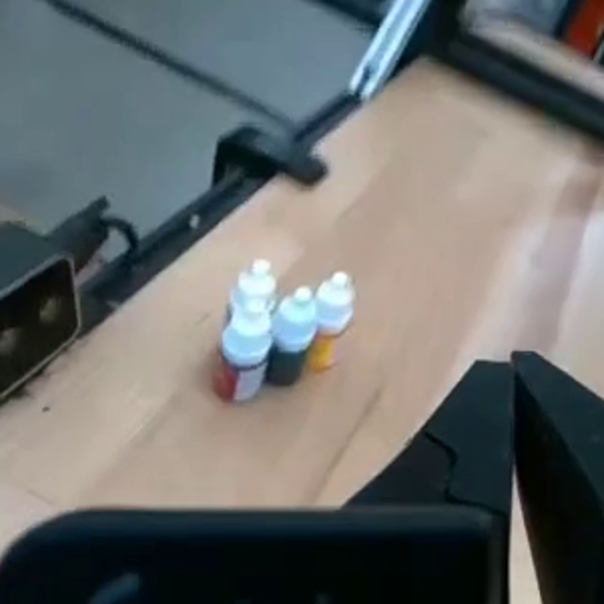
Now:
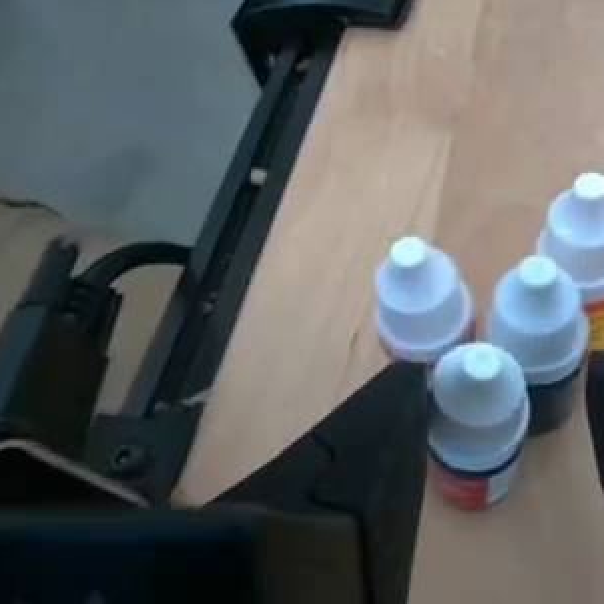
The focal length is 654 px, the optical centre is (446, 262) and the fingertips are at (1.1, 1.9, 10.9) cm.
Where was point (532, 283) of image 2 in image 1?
[299, 300]
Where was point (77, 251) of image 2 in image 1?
[109, 209]
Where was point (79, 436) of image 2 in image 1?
[68, 282]
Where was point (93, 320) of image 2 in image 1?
[97, 240]
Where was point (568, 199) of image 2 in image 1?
[329, 281]
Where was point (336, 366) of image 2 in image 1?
[188, 325]
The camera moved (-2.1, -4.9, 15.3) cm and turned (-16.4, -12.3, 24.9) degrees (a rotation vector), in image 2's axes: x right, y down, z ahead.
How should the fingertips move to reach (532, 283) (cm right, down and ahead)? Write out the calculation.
In image 1: (299, 300)
Lens distortion: small
With the camera's turn undone = (299, 300) rotated by (16.4, 12.3, -24.9) degrees = (426, 145)
Parallax in y = 145 - 283 = -138 px
Pixels from centre = 145 - 262 = -117 px
Depth = (focal length · move down - pixels from centre · move ahead) / parallax = (654 · (-4.9) - (-117) · 15.3) / (-138) = (-3204.6 - (-1790.1)) / (-138) = -1414.5 / (-138) = 10.2 cm
Right of the camera = (x - centre x) · depth / focal length = (532 - 446) · 10.2 / 654 = 1.3 cm
Down from the camera = (y - centre y) · depth / focal length = (283 - 262) · 10.2 / 654 = 0.3 cm
From the fingertips = (right, down, depth) - fingertips = (1.3, 0.3, 10.2) - (1.1, 1.9, 10.9) = (0.2, -1.6, -0.7) cm
Between the fingers? maybe
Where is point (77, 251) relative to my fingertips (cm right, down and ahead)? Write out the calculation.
In image 1: (109, 209)
Lens distortion: small
With the camera's turn undone = (109, 209) rotated by (16.4, 12.3, -24.9) degrees = (230, 144)
Parallax in x = 230 - 77 = 153 px
Pixels from centre = 230 - 446 = -216 px
Depth = (focal length · move right - pixels from centre · move ahead) / parallax = (654 · (-2.1) - (-216) · 15.3) / 153 = (-1373.4 - (-3304.8)) / 153 = 1931.4 / 153 = 12.6 cm
Right of the camera = (x - centre x) · depth / focal length = (77 - 446) · 12.6 / 654 = -7.1 cm
Down from the camera = (y - centre y) · depth / focal length = (251 - 262) · 12.6 / 654 = -0.2 cm
From the fingertips = (right, down, depth) - fingertips = (-7.1, -0.2, 12.6) - (1.1, 1.9, 10.9) = (-8.2, -2.1, 1.7) cm
Between the fingers? no
